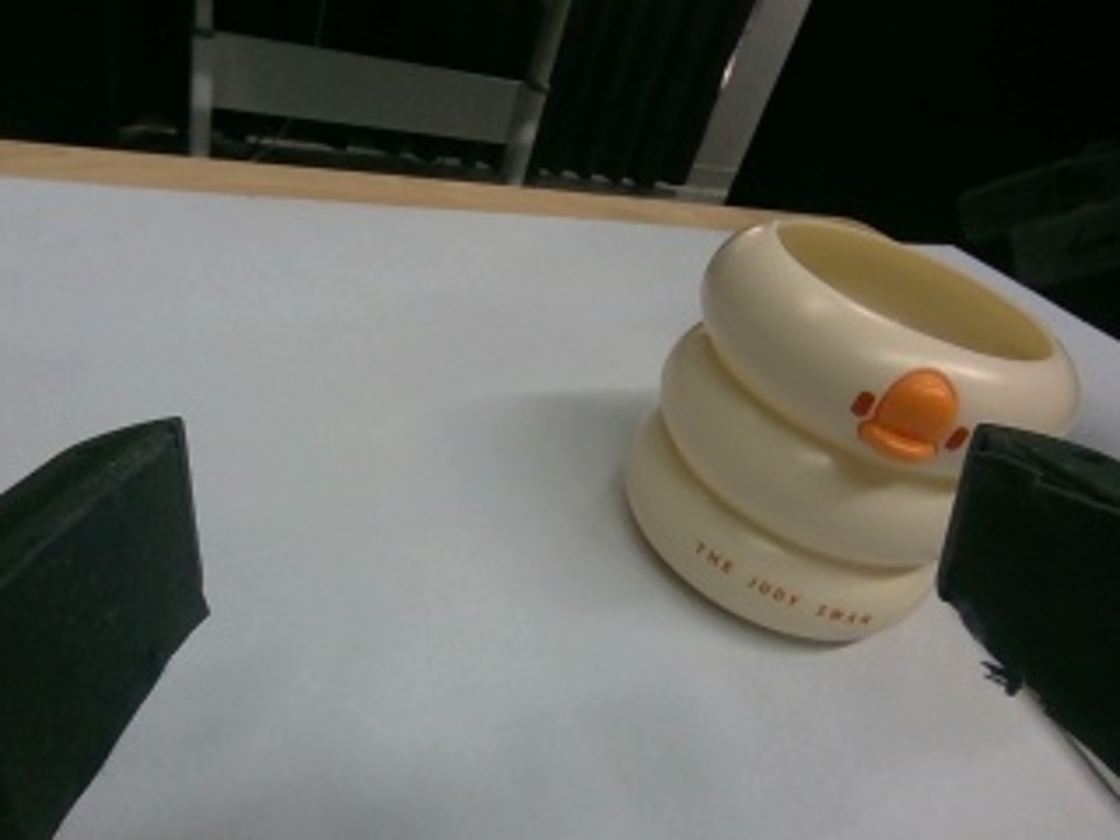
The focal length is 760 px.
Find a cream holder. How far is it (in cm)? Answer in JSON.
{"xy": [876, 344], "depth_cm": 17.6}
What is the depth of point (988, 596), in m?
0.074
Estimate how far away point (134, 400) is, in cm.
23.9
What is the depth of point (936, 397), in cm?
17.0
